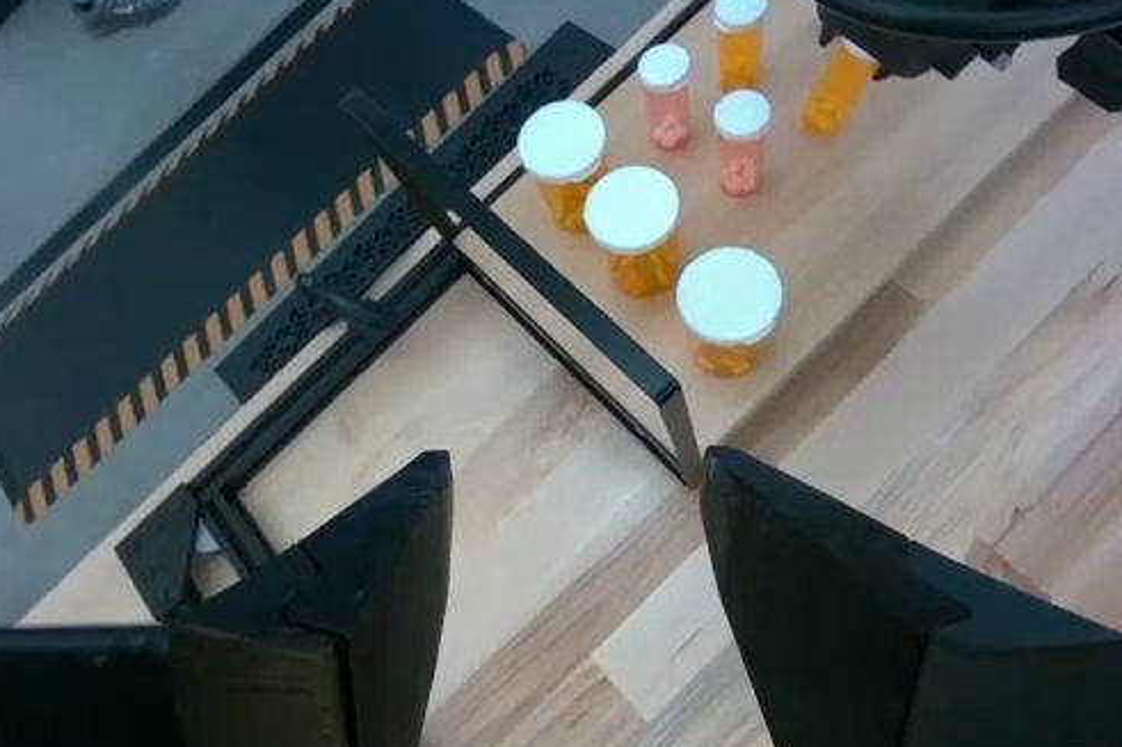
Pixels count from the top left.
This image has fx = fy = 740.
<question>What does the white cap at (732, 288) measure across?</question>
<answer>1.8in</answer>
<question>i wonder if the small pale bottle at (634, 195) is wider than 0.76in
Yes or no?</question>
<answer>Yes</answer>
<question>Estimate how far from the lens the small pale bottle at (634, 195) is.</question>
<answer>14.0in</answer>
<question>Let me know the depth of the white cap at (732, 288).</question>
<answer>12.9in</answer>
